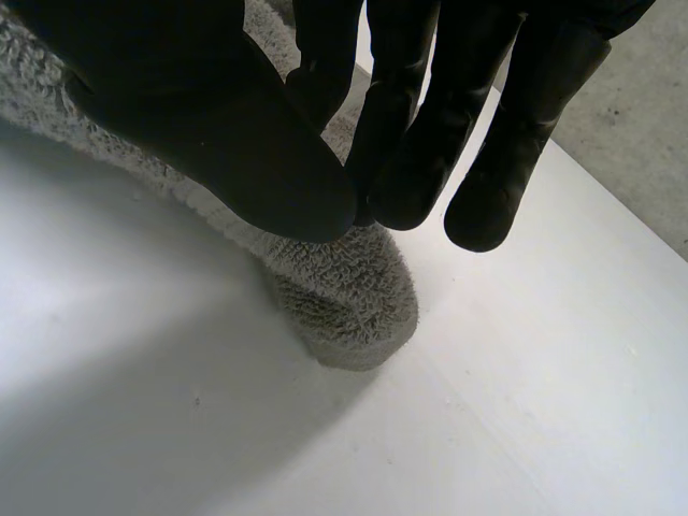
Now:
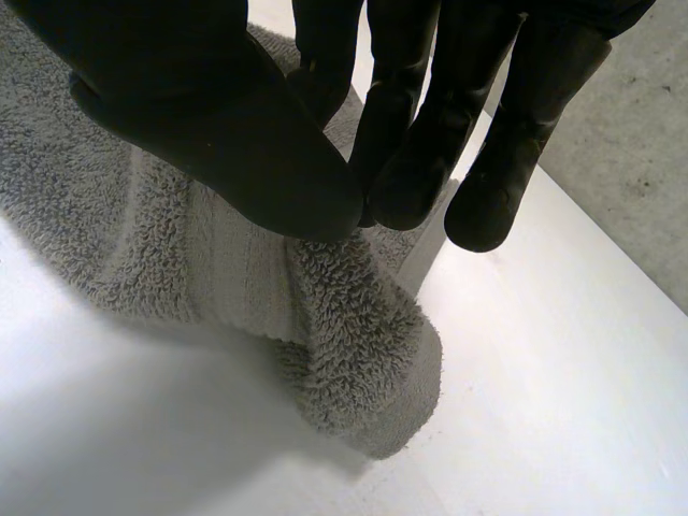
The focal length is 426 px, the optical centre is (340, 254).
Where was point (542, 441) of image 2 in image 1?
[521, 322]
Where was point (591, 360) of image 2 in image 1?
[566, 264]
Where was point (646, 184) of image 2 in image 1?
[616, 112]
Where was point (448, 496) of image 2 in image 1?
[437, 357]
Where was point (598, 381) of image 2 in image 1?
[572, 280]
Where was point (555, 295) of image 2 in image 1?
[531, 211]
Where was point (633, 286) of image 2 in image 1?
[607, 209]
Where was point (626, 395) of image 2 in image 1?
[599, 293]
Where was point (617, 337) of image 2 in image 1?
[591, 248]
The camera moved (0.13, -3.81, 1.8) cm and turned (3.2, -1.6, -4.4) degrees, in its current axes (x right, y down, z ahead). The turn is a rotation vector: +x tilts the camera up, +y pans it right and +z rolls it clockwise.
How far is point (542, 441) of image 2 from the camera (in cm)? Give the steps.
Same point in image 1: (521, 322)
Lens distortion: small
With the camera's turn undone = (521, 322) rotated by (-3.2, 1.6, 4.4) degrees = (531, 362)
Disparity in y = 362 - 441 = -79 px
Pixels from centre = 362 - 254 = 108 px
Depth = (focal length · move down - pixels from centre · move ahead) / disparity = (426 · (-3.81) - 108 · 1.8) / (-79) = (-1623.06 - 194.4) / (-79) = -1817.46 / (-79) = 23.0 cm
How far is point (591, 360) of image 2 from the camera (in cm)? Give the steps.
Same point in image 1: (566, 264)
Lens distortion: small
With the camera's turn undone = (566, 264) rotated by (-3.2, 1.6, 4.4) degrees = (580, 306)
Disparity in y = 306 - 360 = -54 px
Pixels from centre = 306 - 254 = 52 px
Depth = (focal length · move down - pixels from centre · move ahead) / disparity = (426 · (-3.81) - 52 · 1.8) / (-54) = (-1623.06 - 93.6) / (-54) = -1716.66 / (-54) = 31.8 cm
